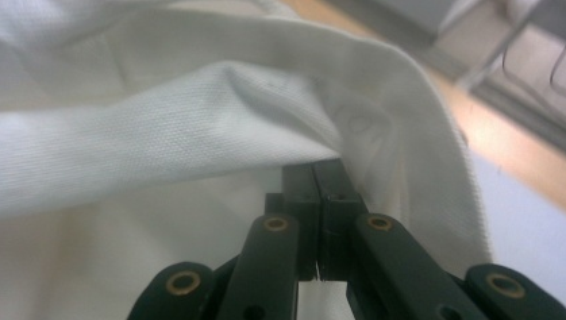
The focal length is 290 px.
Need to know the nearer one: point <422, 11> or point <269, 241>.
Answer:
point <269, 241>
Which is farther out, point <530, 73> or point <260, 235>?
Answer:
point <530, 73>
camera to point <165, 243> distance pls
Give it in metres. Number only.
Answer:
0.2
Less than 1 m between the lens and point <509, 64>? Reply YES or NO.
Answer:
NO
